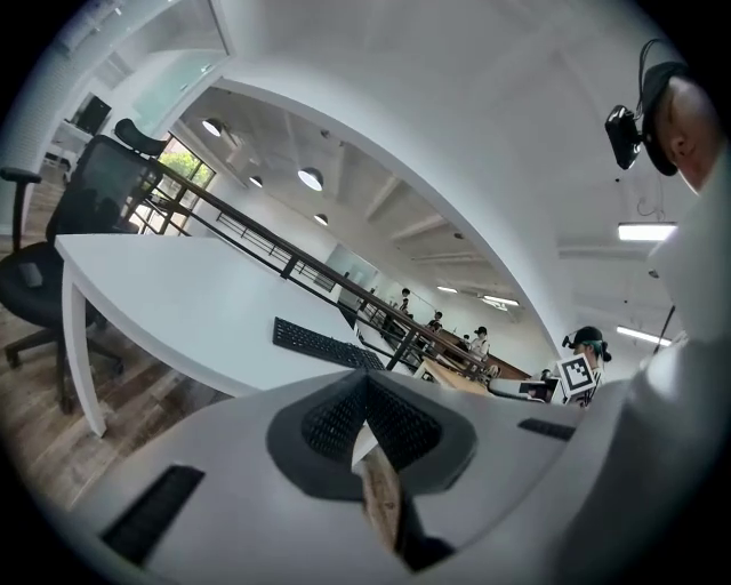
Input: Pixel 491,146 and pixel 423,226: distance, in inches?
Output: About 118.5 in apart.
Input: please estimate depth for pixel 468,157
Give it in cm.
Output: Around 144.3 cm.
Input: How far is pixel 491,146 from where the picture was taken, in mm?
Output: About 1470 mm.
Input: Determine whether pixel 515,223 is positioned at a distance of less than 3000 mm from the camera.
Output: Yes
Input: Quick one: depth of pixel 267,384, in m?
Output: About 0.258 m.
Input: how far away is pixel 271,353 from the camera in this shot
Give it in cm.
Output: 34.9 cm or so.
